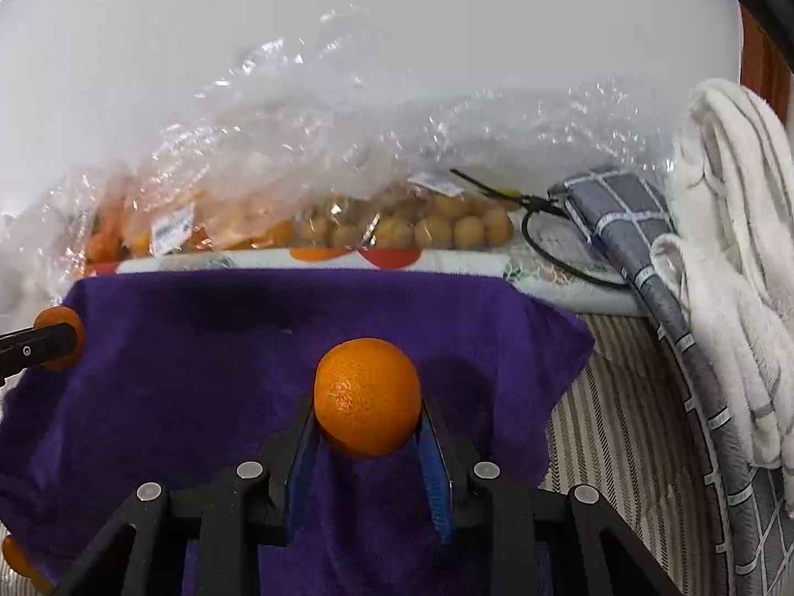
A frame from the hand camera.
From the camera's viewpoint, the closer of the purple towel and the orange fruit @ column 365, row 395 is the orange fruit.
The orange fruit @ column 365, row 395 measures 3.4 cm across.
